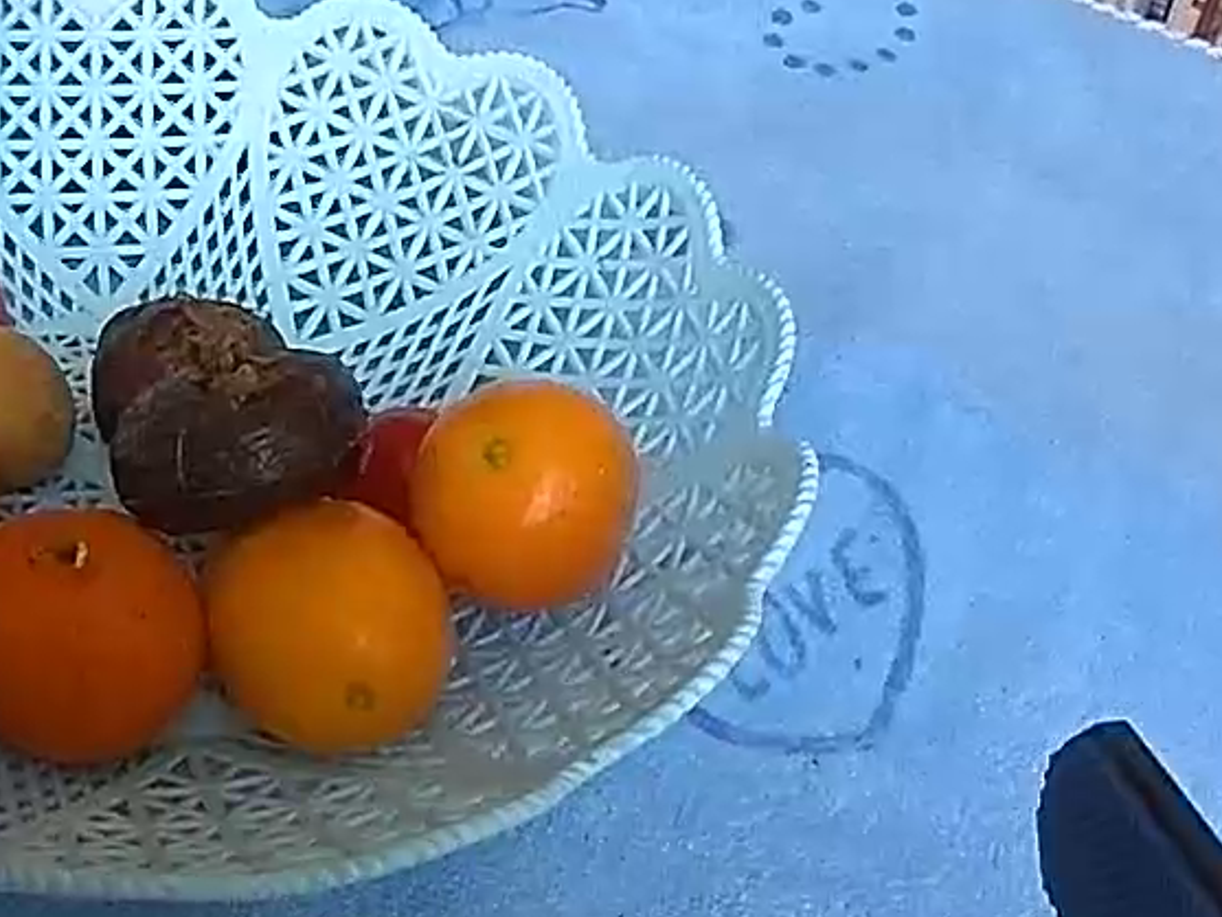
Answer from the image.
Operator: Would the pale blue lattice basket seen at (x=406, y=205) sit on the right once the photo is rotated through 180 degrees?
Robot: yes
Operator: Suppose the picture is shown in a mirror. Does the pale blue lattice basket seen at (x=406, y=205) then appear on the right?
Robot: yes
